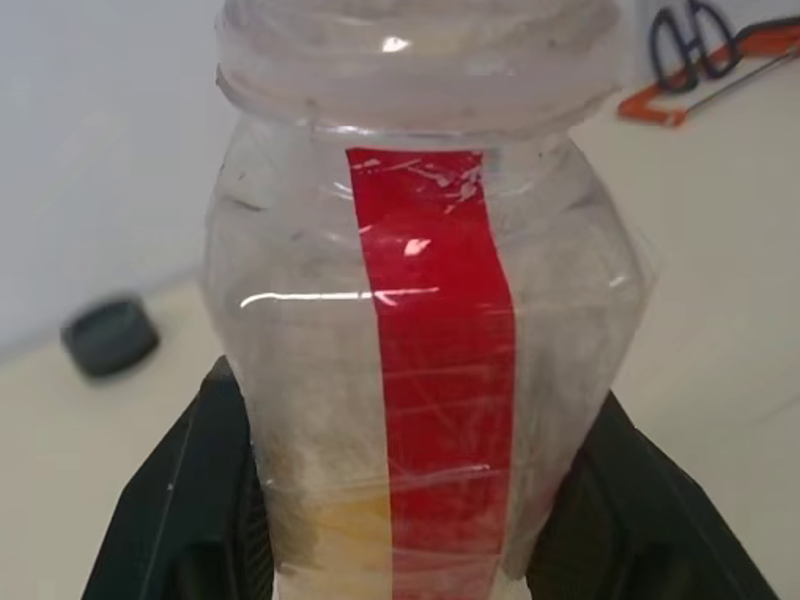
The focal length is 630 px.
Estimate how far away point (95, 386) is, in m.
0.421
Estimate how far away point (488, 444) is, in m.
0.061
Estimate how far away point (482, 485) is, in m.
0.063
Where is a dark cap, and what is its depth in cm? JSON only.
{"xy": [114, 337], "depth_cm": 42.3}
